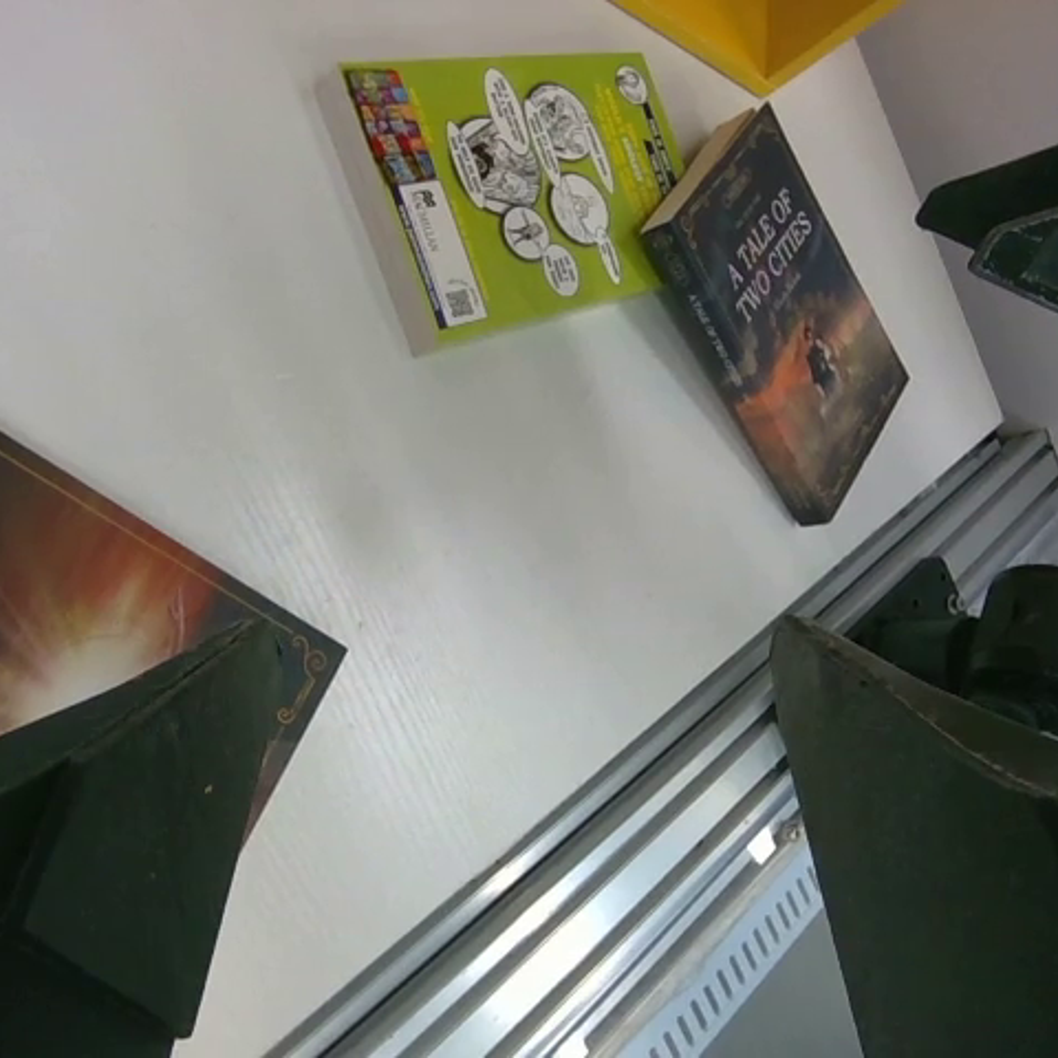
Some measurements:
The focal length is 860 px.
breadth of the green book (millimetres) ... 131
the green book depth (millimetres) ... 422
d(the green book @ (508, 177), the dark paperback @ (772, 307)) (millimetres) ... 173
